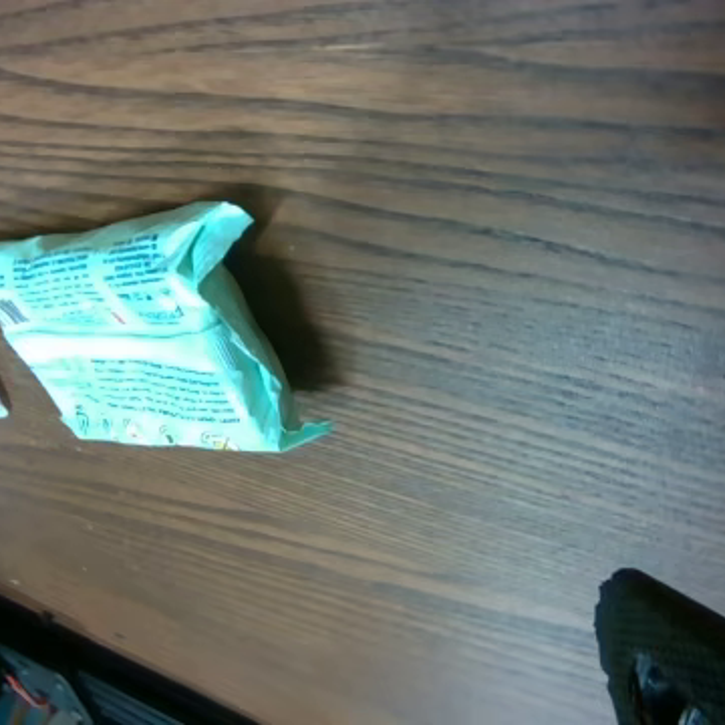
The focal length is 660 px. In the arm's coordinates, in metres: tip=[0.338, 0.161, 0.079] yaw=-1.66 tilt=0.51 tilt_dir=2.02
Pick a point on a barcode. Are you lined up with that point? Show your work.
Barcode: at (7, 311)
Where the gripper would land: (458, 302)
Offset right in the image ≈ -0.138 m
Offset up in the image ≈ -0.034 m
Image right, in the arm's axes = (cos(yaw), sin(yaw)) = (cos(-1.66), sin(-1.66)) = (-0.089, -0.996)
Image up, in the arm's axes = (-sin(yaw), cos(yaw)) = (0.996, -0.089)
Move = offset right × image right + offset up × image up = -0.138 × (-0.089, -0.996) + (-0.034) × (0.996, -0.089) = (-0.022, 0.140) m
Target = tip + move = (0.338, 0.161) + (-0.022, 0.140) = (0.316, 0.301) m
Distance to move = √((-0.022)² + 0.140²) = 0.142 m
Lined up (within 0.02 m)? 0.142 ≥ 0.02, so no
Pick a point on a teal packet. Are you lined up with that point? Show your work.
Teal packet: at (113, 299)
Where the gripper would land: (458, 302)
Offset right in the image ≈ -0.084 m
Offset up in the image ≈ -0.010 m
Image right, in the arm's axes = (cos(yaw), sin(yaw)) = (cos(-1.66), sin(-1.66)) = (-0.089, -0.996)
Image up, in the arm's axes = (-sin(yaw), cos(yaw)) = (0.996, -0.089)
Move = offset right × image right + offset up × image up = -0.084 × (-0.089, -0.996) + (-0.010) × (0.996, -0.089) = (-0.002, 0.085) m
Target = tip + move = (0.338, 0.161) + (-0.002, 0.085) = (0.336, 0.246) m
Distance to move = √((-0.002)² + 0.085²) = 0.085 m
Lined up (within 0.02 m)? 0.085 ≥ 0.02, so no
